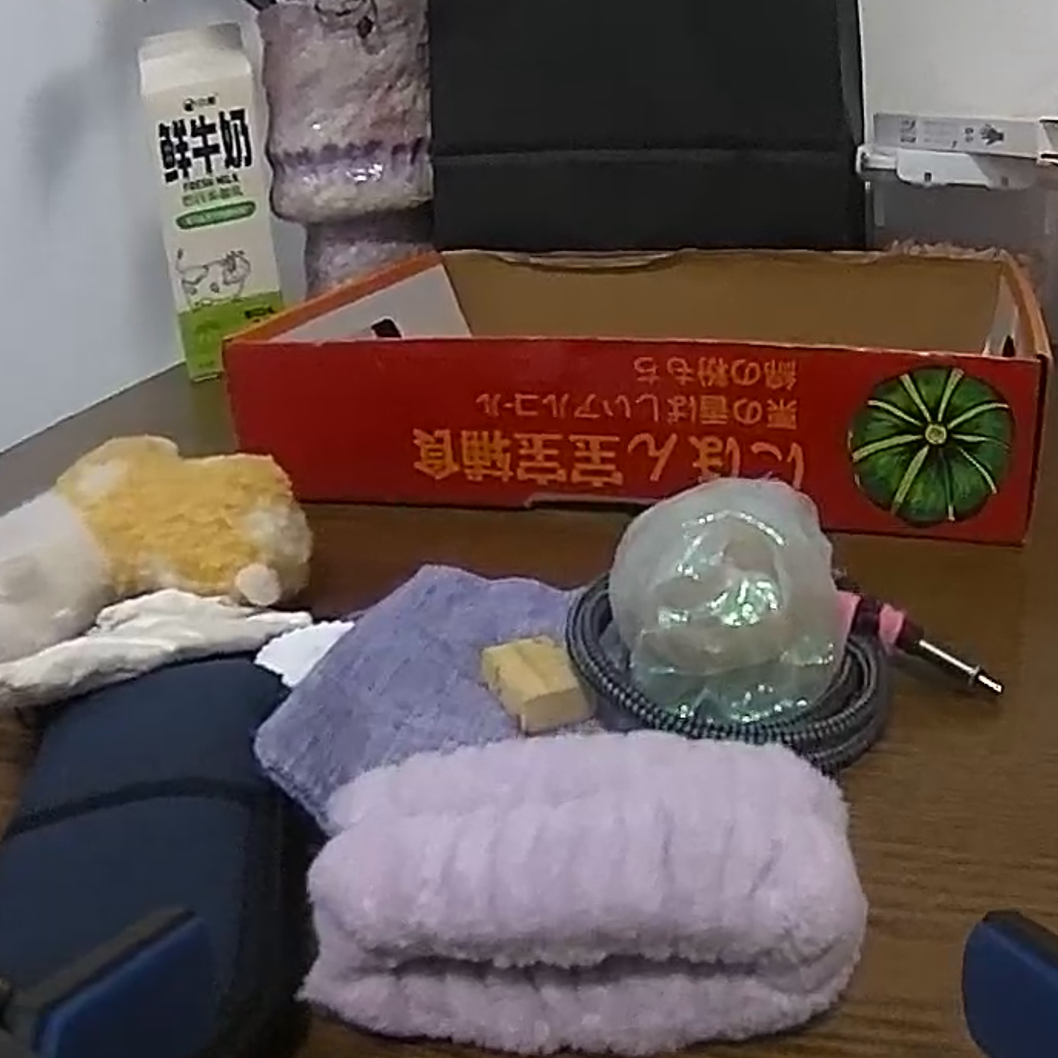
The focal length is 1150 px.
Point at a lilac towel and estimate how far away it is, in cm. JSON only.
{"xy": [595, 889], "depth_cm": 18.4}
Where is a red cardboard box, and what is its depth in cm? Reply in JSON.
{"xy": [886, 382], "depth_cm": 37.7}
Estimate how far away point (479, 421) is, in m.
0.43
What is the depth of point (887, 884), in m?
0.24
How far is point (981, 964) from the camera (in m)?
0.13
